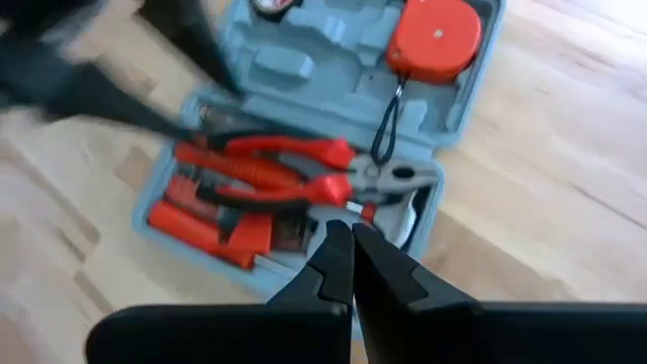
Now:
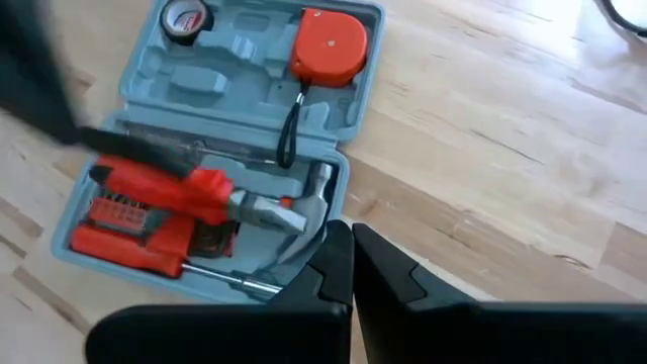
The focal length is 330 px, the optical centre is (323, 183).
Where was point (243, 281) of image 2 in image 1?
hidden
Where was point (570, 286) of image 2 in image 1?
out of view
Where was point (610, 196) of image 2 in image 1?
out of view
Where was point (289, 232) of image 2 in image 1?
hidden
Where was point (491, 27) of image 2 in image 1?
[613, 57]
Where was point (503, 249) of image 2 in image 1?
hidden
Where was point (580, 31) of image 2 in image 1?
out of view
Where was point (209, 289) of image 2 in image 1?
hidden
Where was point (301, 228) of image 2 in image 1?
hidden
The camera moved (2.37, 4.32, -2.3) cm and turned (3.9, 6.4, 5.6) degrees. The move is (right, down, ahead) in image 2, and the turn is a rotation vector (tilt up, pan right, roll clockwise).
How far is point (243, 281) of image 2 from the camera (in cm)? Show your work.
In image 1: hidden, so can't triangulate
Depth by eye ≈ 22.2 cm
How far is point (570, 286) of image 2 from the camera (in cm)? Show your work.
In image 1: out of view, so can't triangulate
Depth by eye ≈ 22.0 cm
